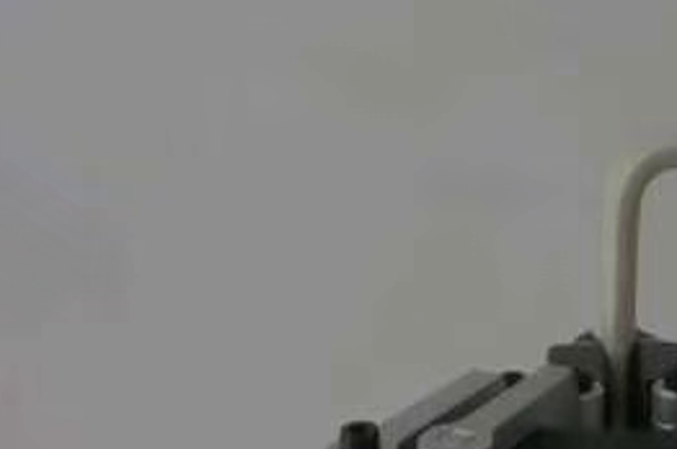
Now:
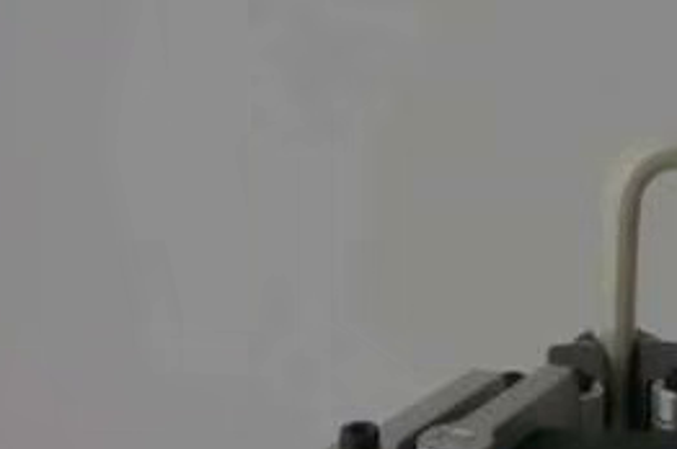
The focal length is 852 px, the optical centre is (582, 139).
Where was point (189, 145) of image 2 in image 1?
out of view
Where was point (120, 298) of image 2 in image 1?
out of view
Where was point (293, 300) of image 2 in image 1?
out of view
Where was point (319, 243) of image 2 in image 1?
out of view
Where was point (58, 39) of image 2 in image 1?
out of view
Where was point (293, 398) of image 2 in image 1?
out of view
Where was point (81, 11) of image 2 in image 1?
out of view
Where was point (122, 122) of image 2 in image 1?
out of view
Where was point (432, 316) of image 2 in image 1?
out of view
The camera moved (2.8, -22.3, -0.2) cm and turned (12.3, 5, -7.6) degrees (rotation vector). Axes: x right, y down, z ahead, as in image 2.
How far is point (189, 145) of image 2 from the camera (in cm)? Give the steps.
In image 1: out of view, so can't triangulate
Estimated depth ≈ 50.6 cm
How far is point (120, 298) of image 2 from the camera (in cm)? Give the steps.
In image 1: out of view, so can't triangulate
Estimated depth ≈ 51.4 cm
